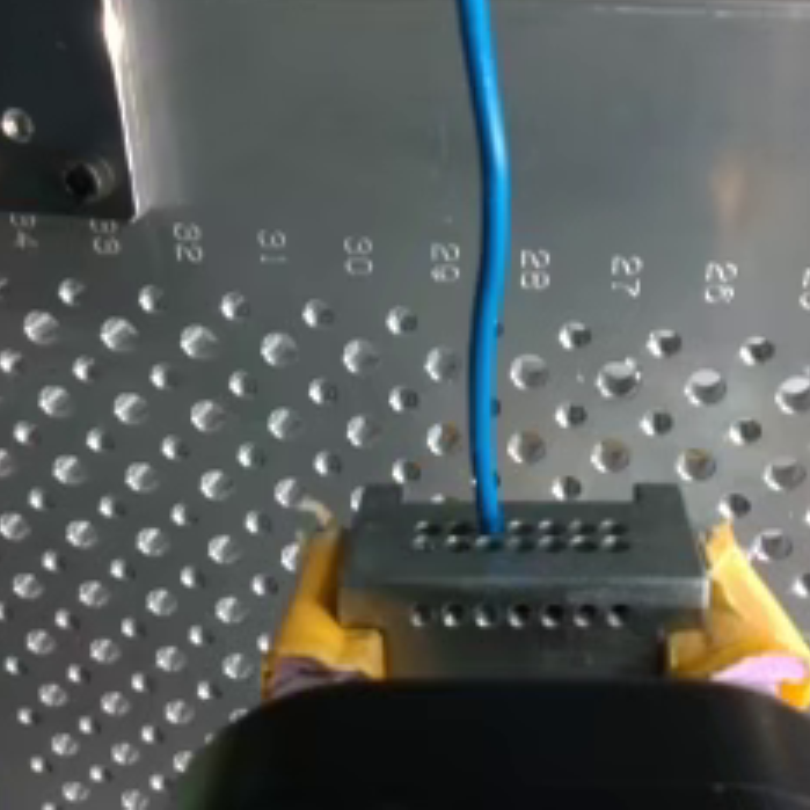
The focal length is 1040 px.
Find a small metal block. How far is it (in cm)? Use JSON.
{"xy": [551, 599], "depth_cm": 11.8}
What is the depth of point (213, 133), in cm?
22.6
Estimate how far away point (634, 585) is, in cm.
11.8
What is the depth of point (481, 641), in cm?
12.0
